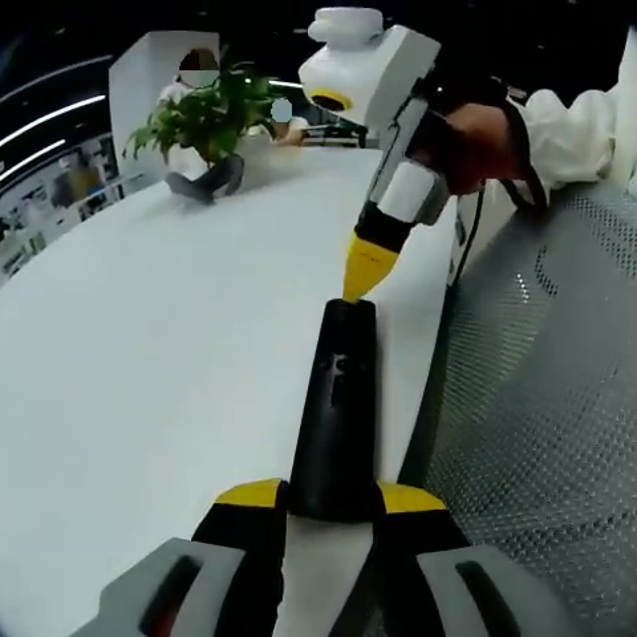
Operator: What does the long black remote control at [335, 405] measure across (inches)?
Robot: 1.5in.
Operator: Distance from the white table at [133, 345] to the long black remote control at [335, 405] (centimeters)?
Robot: 17.7cm.
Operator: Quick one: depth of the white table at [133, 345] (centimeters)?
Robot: 18.9cm.
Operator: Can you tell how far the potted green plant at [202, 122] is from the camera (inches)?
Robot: 16.1in.
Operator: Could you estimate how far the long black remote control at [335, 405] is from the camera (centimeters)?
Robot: 13.1cm.
